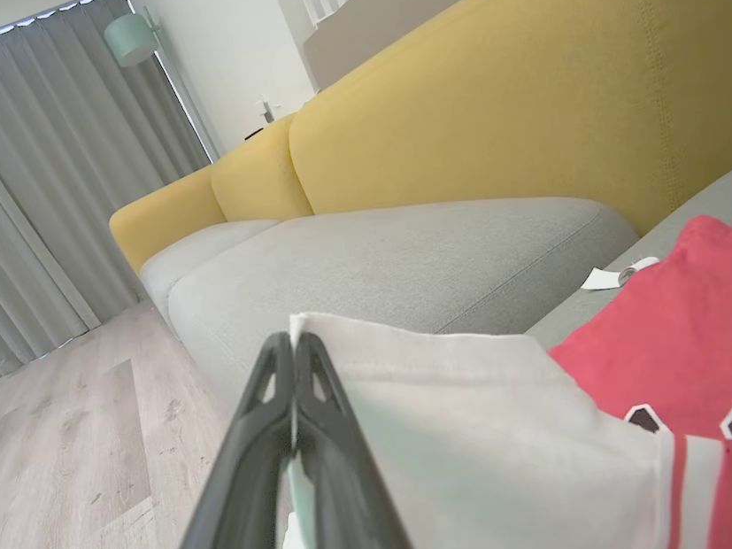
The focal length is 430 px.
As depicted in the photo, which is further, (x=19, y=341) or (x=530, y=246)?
(x=19, y=341)

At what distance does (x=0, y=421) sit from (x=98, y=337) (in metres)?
0.849

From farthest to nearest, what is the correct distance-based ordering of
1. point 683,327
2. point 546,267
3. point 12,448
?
1. point 12,448
2. point 546,267
3. point 683,327

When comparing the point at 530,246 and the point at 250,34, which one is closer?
the point at 530,246

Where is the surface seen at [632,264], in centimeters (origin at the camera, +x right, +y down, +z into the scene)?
(23.2, -0.8, 42.0)

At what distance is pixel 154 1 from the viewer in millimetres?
2623

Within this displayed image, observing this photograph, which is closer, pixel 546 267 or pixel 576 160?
pixel 546 267

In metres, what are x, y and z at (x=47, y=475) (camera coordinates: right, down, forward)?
(-0.997, 0.631, 1.157)

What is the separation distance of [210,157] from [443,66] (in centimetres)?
282.4

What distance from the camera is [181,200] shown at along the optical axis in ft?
7.913

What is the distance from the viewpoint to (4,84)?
101.45 inches

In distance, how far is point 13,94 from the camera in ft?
8.550

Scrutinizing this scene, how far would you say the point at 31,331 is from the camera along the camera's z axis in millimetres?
2703

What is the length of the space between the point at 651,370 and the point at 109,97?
357.7 cm

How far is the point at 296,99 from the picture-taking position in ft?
6.153

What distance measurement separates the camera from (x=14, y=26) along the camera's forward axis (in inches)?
102.07

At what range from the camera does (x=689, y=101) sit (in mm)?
617

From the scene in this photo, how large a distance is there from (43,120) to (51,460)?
8.328 ft

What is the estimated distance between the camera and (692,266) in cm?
35.6

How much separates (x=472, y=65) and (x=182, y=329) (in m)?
0.839

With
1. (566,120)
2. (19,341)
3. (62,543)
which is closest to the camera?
(566,120)

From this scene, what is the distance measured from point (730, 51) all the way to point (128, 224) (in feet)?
8.029

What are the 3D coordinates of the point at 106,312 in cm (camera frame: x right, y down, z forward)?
(-194.7, 27.2, 297.7)
